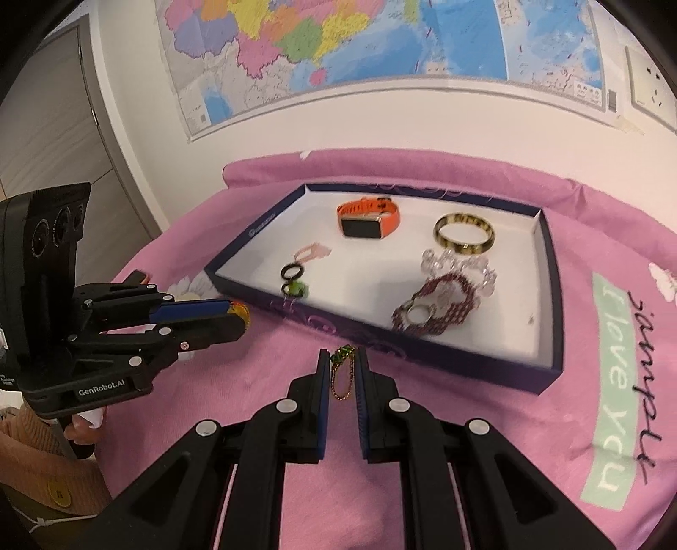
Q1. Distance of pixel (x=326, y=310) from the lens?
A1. Roughly 162 mm from the viewpoint.

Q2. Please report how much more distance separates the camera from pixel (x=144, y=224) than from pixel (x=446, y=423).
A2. Approximately 1015 mm.

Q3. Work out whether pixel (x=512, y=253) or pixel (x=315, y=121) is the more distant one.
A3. Pixel (x=315, y=121) is deeper.

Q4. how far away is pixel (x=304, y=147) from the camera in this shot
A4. Looks like 423 mm.

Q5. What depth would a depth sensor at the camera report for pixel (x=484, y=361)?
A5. Somewhere near 119 mm.

